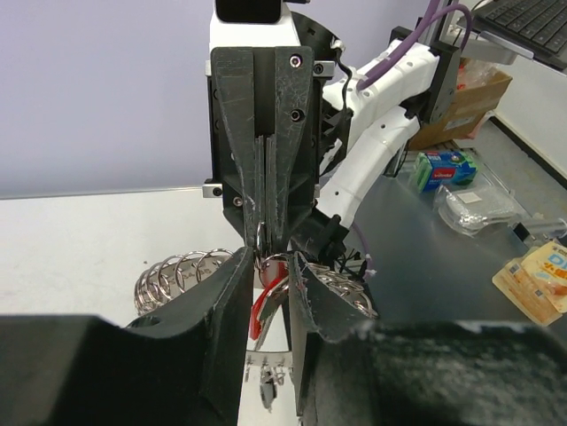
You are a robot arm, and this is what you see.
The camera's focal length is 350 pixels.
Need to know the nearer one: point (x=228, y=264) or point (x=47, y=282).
point (x=228, y=264)
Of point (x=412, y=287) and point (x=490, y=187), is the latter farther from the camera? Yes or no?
Yes
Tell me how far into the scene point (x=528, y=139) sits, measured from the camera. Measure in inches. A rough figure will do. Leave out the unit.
97
